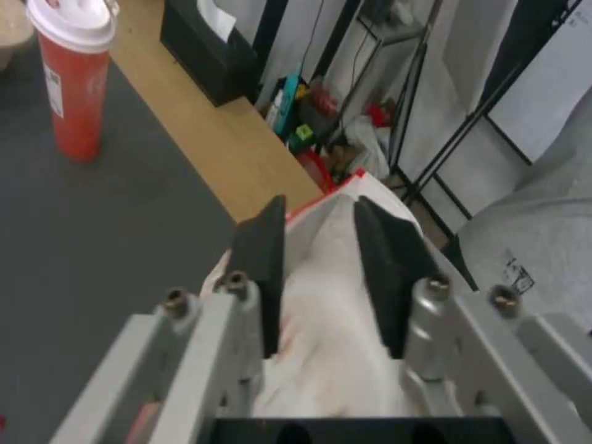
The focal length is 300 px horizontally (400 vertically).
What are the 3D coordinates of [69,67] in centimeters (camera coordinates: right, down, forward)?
(-29.2, -14.8, 38.2)

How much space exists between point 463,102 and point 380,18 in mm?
548

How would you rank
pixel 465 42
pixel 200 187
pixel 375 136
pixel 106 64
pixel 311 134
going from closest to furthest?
pixel 106 64 → pixel 200 187 → pixel 311 134 → pixel 465 42 → pixel 375 136

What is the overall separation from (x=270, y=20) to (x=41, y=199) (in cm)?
65.3

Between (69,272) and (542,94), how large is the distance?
8.313 ft

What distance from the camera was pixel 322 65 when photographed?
1370 mm

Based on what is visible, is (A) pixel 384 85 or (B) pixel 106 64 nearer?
(B) pixel 106 64

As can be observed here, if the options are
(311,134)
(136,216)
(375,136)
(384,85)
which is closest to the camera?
(136,216)

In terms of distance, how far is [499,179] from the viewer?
8.141ft

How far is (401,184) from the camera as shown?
9.363ft

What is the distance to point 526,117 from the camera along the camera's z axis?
202.7 centimetres

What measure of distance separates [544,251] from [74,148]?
89.7cm

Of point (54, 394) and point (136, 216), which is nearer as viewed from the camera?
point (54, 394)

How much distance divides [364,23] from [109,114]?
134.8 centimetres

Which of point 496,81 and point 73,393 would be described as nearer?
point 73,393

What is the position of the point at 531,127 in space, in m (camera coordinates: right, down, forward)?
(1.602, -0.476, 2.030)

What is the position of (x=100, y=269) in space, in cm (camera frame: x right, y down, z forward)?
(-28.4, 5.3, 43.0)

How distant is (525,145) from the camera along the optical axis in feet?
6.850

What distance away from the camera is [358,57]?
5.369 ft

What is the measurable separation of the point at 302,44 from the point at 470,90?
0.786 meters

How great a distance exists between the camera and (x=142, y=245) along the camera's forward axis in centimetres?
47.8

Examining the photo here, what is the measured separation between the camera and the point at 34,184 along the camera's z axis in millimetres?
438

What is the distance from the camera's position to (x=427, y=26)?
2272 mm
